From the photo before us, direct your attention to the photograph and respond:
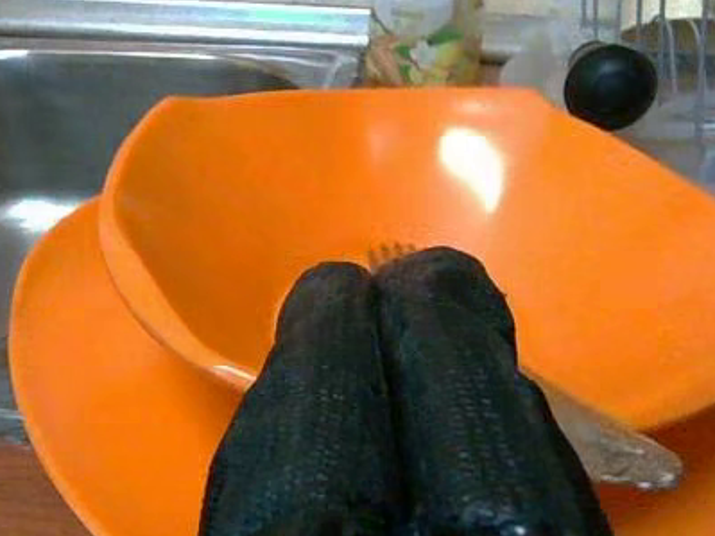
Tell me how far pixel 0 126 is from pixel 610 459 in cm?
59.0

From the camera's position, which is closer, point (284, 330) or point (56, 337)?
point (284, 330)

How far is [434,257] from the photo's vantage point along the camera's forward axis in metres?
0.10

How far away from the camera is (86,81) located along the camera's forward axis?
1.896 feet

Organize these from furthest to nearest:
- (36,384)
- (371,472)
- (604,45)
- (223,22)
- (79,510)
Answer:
(223,22), (604,45), (36,384), (79,510), (371,472)

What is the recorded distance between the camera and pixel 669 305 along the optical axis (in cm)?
21.3

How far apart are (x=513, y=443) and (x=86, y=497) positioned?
0.480 ft

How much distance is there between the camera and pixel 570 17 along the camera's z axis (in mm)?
596

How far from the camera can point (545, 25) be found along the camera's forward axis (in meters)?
0.58

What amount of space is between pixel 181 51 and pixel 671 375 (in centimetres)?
49.6

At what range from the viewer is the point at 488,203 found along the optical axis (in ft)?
0.95

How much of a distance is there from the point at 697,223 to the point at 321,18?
44.6 cm

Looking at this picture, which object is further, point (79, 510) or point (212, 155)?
point (212, 155)

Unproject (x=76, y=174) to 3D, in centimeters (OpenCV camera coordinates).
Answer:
(-24.5, -8.1, 61.2)

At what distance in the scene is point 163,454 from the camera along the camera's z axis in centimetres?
20.0

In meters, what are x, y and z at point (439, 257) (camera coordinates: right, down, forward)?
(0.011, -0.002, 0.098)

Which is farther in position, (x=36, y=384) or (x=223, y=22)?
(x=223, y=22)

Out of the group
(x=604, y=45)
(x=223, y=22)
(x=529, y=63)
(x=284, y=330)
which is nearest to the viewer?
(x=284, y=330)

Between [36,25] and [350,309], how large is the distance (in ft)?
2.09

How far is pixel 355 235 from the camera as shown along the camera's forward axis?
0.29m

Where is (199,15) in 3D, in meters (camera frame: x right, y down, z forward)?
(-0.139, -0.222, 0.616)

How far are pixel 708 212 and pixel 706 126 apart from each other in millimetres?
176

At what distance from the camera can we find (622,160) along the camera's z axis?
0.870 feet
